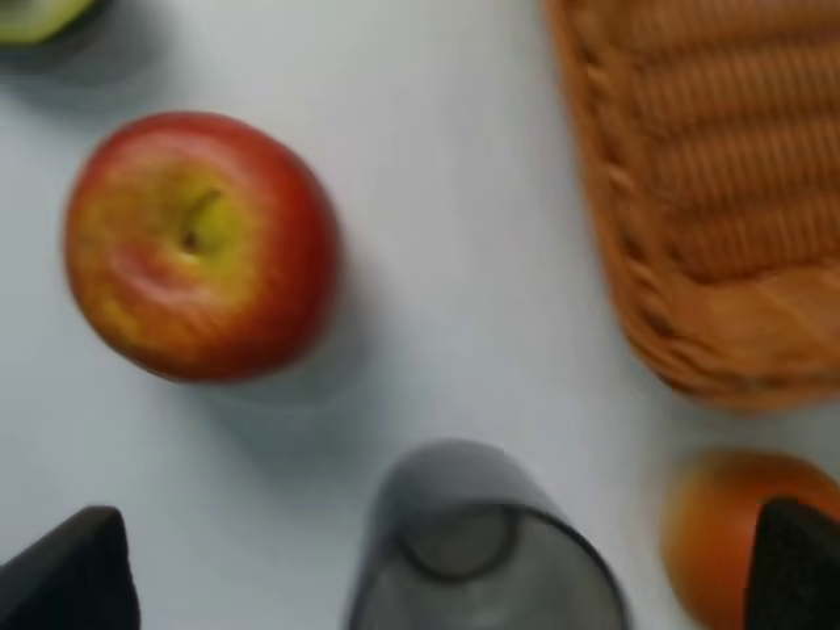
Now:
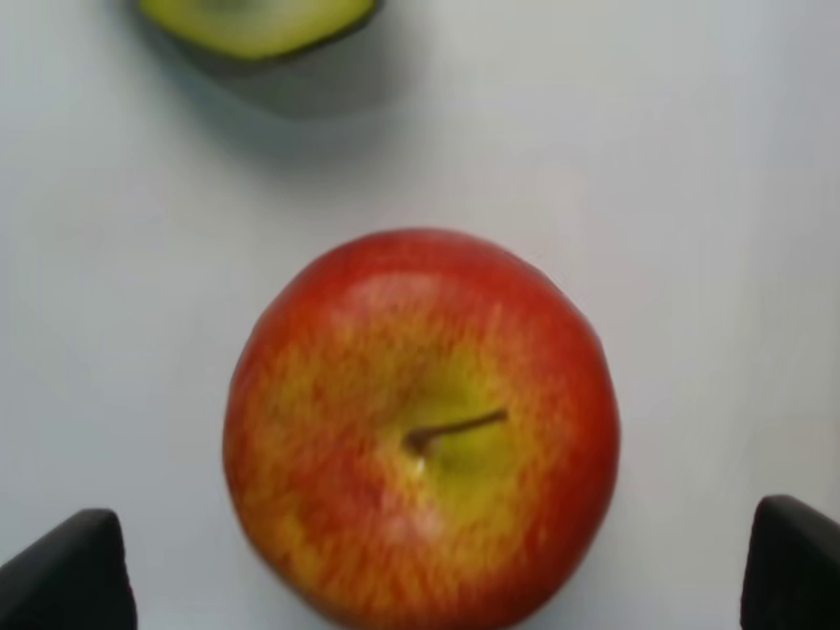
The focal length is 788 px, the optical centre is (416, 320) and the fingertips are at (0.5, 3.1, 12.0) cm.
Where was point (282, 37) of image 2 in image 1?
[51, 24]
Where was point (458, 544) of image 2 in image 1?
[224, 292]
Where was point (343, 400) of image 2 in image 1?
[125, 220]
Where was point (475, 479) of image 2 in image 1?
[225, 250]
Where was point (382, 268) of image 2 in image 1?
[134, 135]
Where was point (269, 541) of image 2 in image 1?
[102, 320]
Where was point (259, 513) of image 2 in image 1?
[92, 306]
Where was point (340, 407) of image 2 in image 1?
[125, 224]
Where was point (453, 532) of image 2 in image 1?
[218, 285]
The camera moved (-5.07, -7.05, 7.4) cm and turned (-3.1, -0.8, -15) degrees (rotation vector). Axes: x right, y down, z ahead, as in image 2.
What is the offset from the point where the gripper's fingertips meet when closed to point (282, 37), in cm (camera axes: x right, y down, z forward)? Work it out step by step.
Same point in image 1: (51, 24)
Lens distortion: small
Without the rotation = (51, 24) rotated by (3.1, 0.8, 15) degrees = (151, -109)
Shift in y = -109 - 37 = -146 px
Pixels from centre = -109 - 320 = -429 px
Depth = (focal length * move down - pixels from centre * move ahead) / shift = (788 * (-7.05) - (-429) * 7.4) / (-146) = (-5555.4 - (-3174.6)) / (-146) = -2380.8 / (-146) = 16.3 cm
Right of the camera = (x - centre x) * depth / focal length = (282 - 416) * 16.3 / 788 = -2.8 cm
Down from the camera = (y - centre y) * depth / focal length = (37 - 320) * 16.3 / 788 = -5.9 cm
From the fingertips = (right, down, depth) - fingertips = (-2.8, -5.9, 16.3) - (0.5, 3.1, 12.0) = (-3.3, -9.0, 4.3) cm
If I closed now, would that point be between the fingertips? no
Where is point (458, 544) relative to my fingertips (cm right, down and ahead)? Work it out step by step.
Same point in image 1: (224, 292)
Lens distortion: small
Without the rotation = (224, 292) rotated by (3.1, 0.8, 15) degrees = (254, 202)
Shift in y = 202 - 544 = -342 px
Pixels from centre = 202 - 320 = -118 px
Depth = (focal length * move down - pixels from centre * move ahead) / shift = (788 * (-7.05) - (-118) * 7.4) / (-342) = (-5555.4 - (-873.2)) / (-342) = -4682.2 / (-342) = 13.7 cm
Right of the camera = (x - centre x) * depth / focal length = (458 - 416) * 13.7 / 788 = 0.7 cm
Down from the camera = (y - centre y) * depth / focal length = (544 - 320) * 13.7 / 788 = 3.9 cm
From the fingertips = (right, down, depth) - fingertips = (0.7, 3.9, 13.7) - (0.5, 3.1, 12.0) = (0.2, 0.8, 1.7) cm
If I closed now, would that point be between the fingertips? maybe
